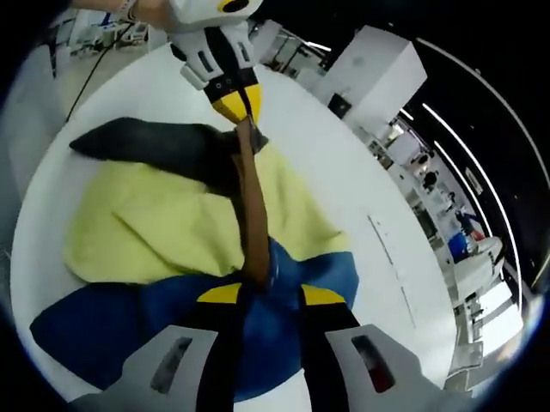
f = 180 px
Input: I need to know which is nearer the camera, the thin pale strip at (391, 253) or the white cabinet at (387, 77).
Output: thin pale strip
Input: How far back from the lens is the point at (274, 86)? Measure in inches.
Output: 29.8
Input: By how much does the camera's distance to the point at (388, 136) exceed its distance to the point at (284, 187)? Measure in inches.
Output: 75.1
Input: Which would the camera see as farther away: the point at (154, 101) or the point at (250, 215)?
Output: point at (154, 101)
